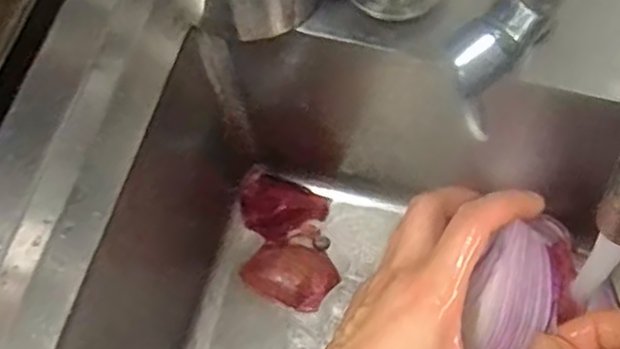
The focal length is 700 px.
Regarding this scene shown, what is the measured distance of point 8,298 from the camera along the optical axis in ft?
1.481

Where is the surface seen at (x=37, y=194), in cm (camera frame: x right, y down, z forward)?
(-17.0, 1.3, 47.2)

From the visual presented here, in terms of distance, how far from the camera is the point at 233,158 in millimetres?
707

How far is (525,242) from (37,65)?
1.152ft

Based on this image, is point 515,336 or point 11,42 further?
point 11,42

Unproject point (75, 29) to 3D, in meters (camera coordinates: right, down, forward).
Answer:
(-0.160, -0.101, 0.515)

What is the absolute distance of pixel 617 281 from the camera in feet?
2.259

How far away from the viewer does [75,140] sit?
0.488m

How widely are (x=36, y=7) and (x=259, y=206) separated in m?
0.299

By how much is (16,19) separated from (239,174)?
26.7cm

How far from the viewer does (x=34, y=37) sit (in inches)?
21.15

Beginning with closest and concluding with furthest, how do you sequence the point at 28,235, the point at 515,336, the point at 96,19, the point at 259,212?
the point at 515,336 < the point at 28,235 < the point at 96,19 < the point at 259,212

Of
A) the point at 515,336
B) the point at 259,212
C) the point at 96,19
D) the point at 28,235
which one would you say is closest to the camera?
the point at 515,336

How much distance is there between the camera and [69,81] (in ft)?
1.634

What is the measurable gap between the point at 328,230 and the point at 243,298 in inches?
4.40

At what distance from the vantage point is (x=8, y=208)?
465mm

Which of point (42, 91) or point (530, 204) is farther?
point (42, 91)

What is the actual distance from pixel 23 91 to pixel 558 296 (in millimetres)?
369

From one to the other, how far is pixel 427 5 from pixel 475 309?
0.268m

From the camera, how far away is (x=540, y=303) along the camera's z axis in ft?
1.002

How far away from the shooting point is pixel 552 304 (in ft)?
0.987

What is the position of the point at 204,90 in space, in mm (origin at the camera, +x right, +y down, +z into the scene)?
(-86, -70, 605)

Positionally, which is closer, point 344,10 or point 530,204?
point 530,204
